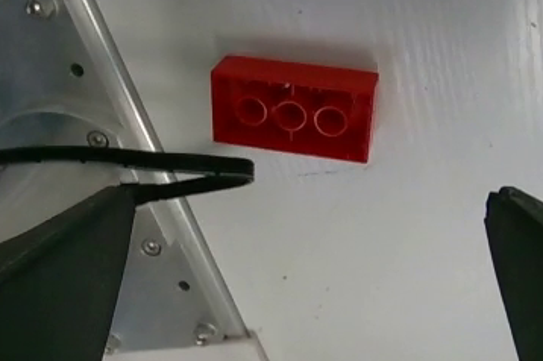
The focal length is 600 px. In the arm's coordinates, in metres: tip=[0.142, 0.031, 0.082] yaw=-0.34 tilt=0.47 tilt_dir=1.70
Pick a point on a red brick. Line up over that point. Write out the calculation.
Red brick: at (293, 111)
Going straight down, the gripper lands at: (358, 79)
Error right in the image ≈ -0.025 m
Error up in the image ≈ -0.014 m
Image right, in the arm's axes = (cos(yaw), sin(yaw)) = (cos(-0.34), sin(-0.34)) = (0.943, -0.333)
Image up, in the arm's axes = (-sin(yaw), cos(yaw)) = (0.333, 0.943)
Move = error right * image right + error up * image up = -0.025 * (0.943, -0.333) + (-0.014) * (0.333, 0.943) = (-0.028, -0.005) m
Goal = tip + move = (0.142, 0.031) + (-0.028, -0.005) = (0.114, 0.026) m
Distance to move = sqrt((-0.028)^2 + (-0.005)^2) = 0.028 m
Already lined up (within 0.02 m)? 0.028 >= 0.02, so no
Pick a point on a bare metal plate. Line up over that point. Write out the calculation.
Bare metal plate: at (49, 62)
Going straight down, the gripper lands at: (358, 79)
Error right in the image ≈ -0.120 m
Error up in the image ≈ 0.003 m
Image right, in the arm's axes = (cos(yaw), sin(yaw)) = (cos(-0.34), sin(-0.34)) = (0.943, -0.333)
Image up, in the arm's axes = (-sin(yaw), cos(yaw)) = (0.333, 0.943)
Move = error right * image right + error up * image up = -0.120 * (0.943, -0.333) + 0.003 * (0.333, 0.943) = (-0.112, 0.043) m
Goal = tip + move = (0.142, 0.031) + (-0.112, 0.043) = (0.030, 0.074) m
Distance to move = sqrt((-0.112)^2 + 0.043^2) = 0.120 m
Already lined up (within 0.02 m)? 0.120 >= 0.02, so no
